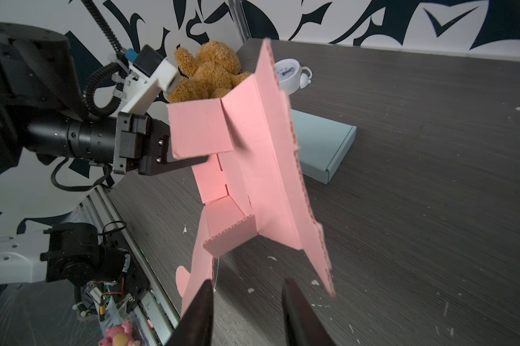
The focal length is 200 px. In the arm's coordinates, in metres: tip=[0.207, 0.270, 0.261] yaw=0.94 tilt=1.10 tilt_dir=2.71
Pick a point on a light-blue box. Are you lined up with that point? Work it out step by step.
Light-blue box: at (324, 137)
Spot straight below the gripper: (309, 306)
Error right in the picture ~ 0.078 m
Error up in the picture ~ 0.250 m
Picture right, in the arm's axes = (cos(yaw), sin(yaw)) = (cos(0.94), sin(0.94)) = (0.590, 0.808)
Picture up, in the arm's axes = (-sin(yaw), cos(yaw)) = (-0.808, 0.590)
Move = error right * picture right + error up * picture up = 0.078 * (0.590, 0.808) + 0.250 * (-0.808, 0.590) = (-0.156, 0.211) m
New position = tip + move = (0.207, 0.270) + (-0.156, 0.211) = (0.051, 0.481) m
Distance to move = sqrt((-0.156)**2 + 0.211**2) = 0.262 m
Lined up (within 0.02 m)? 0.262 >= 0.02, so no
